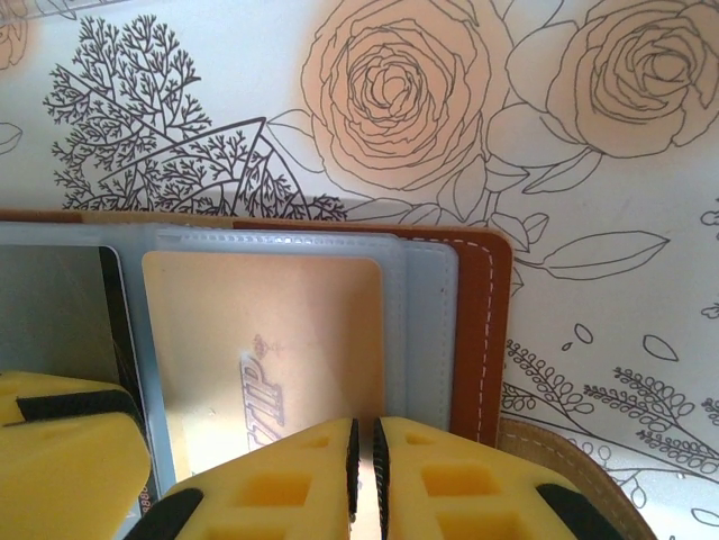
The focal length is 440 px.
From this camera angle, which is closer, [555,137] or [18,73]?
[555,137]

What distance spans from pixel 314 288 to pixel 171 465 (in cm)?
6.4

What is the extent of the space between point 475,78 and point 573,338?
52mm

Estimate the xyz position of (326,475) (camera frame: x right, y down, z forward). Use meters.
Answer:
(-0.006, 0.031, 0.066)

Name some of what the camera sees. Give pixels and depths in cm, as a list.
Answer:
- beige card (270, 326): 9.1 cm

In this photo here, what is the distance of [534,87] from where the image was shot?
0.251 feet

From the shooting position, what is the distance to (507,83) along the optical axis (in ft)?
0.255

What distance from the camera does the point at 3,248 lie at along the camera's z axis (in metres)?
0.106

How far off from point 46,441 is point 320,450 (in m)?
0.049

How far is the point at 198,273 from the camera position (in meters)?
0.092

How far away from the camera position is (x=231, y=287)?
91mm

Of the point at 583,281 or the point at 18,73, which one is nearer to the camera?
the point at 583,281

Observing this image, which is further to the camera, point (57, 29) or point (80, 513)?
point (57, 29)

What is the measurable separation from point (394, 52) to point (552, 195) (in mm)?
40

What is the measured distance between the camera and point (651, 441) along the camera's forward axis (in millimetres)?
85

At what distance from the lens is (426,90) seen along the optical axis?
0.269ft

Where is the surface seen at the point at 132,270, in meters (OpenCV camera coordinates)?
(-0.052, 0.000, 0.099)

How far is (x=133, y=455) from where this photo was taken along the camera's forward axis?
0.090 m
